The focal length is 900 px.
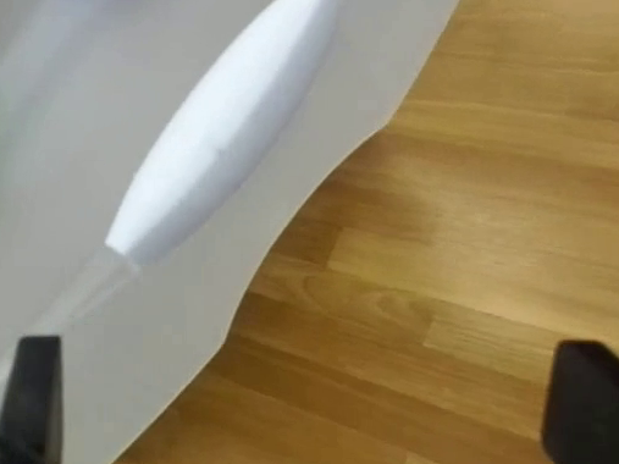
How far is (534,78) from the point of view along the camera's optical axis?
545 mm

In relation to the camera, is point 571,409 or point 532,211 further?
point 532,211

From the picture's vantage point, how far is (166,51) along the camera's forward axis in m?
0.345

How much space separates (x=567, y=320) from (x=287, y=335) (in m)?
0.146

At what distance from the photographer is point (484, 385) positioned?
1.553 ft

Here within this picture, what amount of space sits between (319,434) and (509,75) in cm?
23.5

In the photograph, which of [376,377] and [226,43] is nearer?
[226,43]

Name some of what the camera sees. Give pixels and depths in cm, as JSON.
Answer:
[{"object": "white handle bulge", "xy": [226, 116], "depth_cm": 22.4}, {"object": "drawer", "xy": [143, 354], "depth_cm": 25.0}]

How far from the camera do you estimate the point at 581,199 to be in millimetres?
502

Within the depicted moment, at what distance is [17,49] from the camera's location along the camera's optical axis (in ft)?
1.231

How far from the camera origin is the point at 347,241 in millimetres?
536

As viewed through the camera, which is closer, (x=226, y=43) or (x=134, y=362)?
(x=134, y=362)

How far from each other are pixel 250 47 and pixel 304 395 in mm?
304

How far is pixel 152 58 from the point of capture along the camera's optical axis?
0.346m

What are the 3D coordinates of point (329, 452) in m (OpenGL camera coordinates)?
(0.009, -0.117, -0.482)

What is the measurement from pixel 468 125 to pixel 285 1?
32.8cm

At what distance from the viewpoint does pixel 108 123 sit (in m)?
0.340

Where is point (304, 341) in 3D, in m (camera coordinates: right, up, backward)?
(-0.004, -0.062, -0.516)
